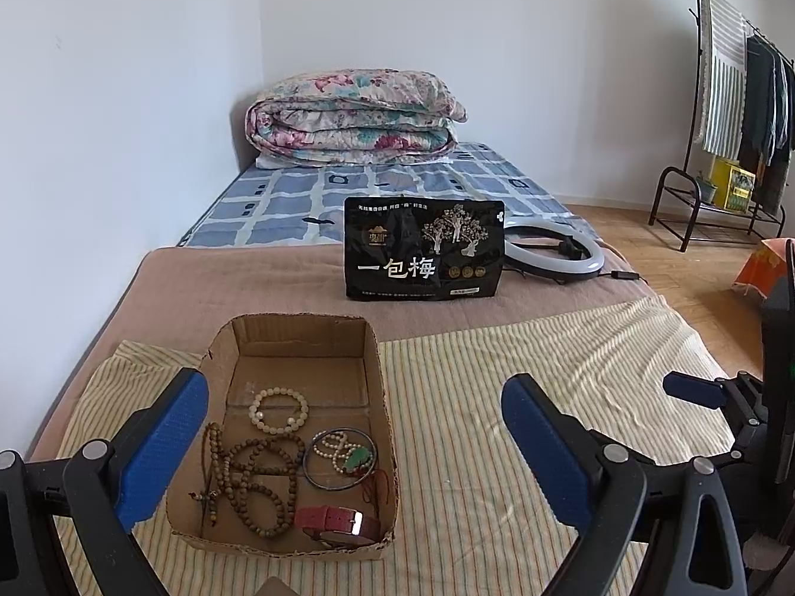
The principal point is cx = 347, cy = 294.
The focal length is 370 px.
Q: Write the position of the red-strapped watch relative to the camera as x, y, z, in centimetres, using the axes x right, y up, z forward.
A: (-1.6, -17.6, 21.0)
